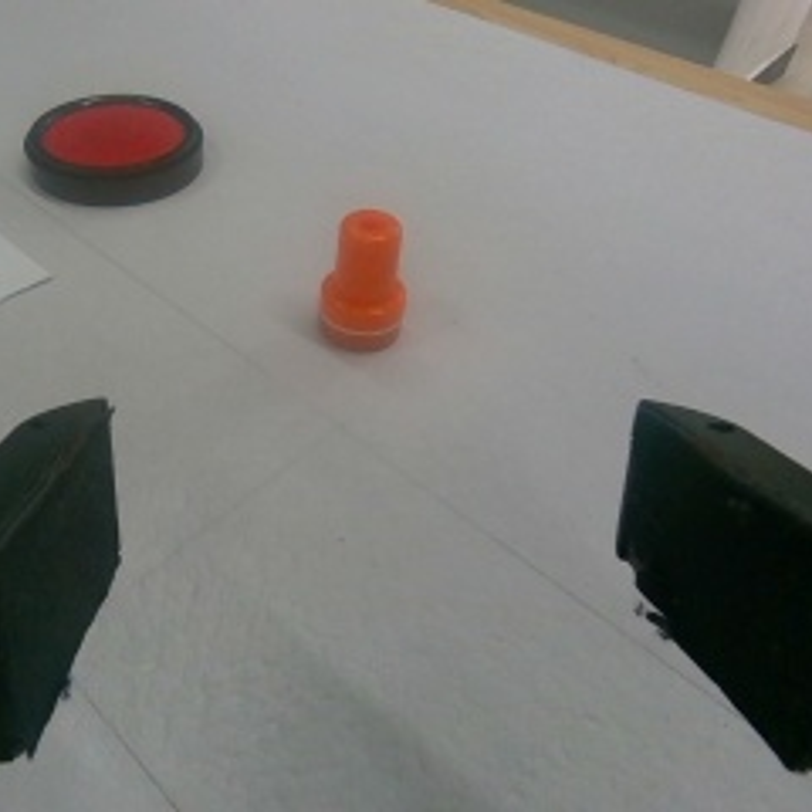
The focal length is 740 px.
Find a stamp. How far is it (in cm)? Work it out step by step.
Pixel: (367, 279)
Opposite edges: (362, 211), (362, 350)
Span in the image = 350 − 211 = 139 px
Physical span ≈ 4.1 cm
Distance = focal length × physical span ÷ span in the image = 740 × 4.1 ÷ 139 = 21.8 cm
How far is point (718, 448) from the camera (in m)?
0.08
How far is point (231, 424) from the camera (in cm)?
20.3
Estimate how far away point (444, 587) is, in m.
0.17
